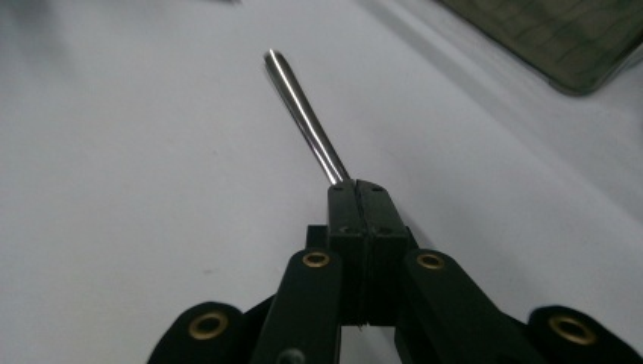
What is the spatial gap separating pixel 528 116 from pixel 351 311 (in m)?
0.109

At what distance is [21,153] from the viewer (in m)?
0.142

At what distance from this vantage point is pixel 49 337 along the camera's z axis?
0.347ft

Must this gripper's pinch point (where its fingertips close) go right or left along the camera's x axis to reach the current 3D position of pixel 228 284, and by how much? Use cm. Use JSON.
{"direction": "left", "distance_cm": 4.0}

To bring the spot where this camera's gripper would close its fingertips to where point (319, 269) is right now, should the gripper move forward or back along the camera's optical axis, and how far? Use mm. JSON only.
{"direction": "back", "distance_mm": 47}

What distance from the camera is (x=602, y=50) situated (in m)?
0.118

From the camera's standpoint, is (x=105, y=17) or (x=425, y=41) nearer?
(x=425, y=41)

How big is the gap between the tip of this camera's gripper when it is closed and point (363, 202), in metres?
0.026

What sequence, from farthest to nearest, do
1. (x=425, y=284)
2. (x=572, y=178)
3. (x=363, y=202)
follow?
(x=572, y=178) → (x=363, y=202) → (x=425, y=284)

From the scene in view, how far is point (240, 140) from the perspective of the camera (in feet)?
0.447

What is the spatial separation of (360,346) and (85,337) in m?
0.088

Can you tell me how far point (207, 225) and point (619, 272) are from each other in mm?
135

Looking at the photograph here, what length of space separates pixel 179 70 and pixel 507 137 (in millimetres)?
148

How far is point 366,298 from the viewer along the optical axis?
0.240 ft

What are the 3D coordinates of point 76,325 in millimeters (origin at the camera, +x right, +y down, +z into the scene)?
(-80, 47, 107)

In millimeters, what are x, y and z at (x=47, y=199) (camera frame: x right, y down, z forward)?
(-109, 7, 130)

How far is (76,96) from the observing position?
0.156 meters

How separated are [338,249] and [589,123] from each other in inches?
4.64

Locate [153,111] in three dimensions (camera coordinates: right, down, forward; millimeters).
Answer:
(-75, -32, 148)

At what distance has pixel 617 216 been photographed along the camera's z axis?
0.357 ft

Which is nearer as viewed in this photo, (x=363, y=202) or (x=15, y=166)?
(x=363, y=202)

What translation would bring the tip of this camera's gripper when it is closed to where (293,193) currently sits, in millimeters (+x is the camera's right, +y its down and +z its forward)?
(-19, -2, 10)

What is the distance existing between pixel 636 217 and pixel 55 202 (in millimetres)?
210

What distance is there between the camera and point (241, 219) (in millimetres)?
120

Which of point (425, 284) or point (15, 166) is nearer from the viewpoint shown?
point (425, 284)

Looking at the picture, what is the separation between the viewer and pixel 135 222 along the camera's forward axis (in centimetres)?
12.3

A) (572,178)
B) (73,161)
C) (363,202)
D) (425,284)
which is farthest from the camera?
(73,161)
